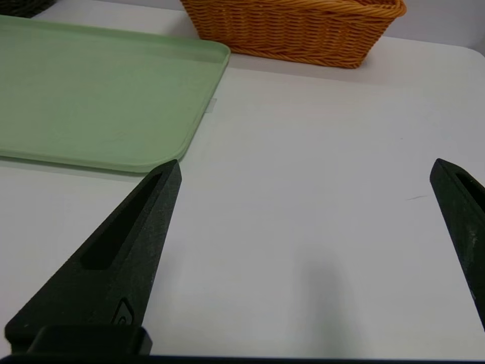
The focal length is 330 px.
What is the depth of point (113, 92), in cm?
34.2
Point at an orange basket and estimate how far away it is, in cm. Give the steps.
Position in the image: (294, 30)
Edge pixels: (198, 34), (382, 34)
Size in pixels = 382 - 198 = 184 px
Real size: about 23.7 cm
Depth = focal length * real size / size in pixels = 330 * 23.7 / 184 = 42.5 cm
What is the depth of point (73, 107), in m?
0.32
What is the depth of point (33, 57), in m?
0.38
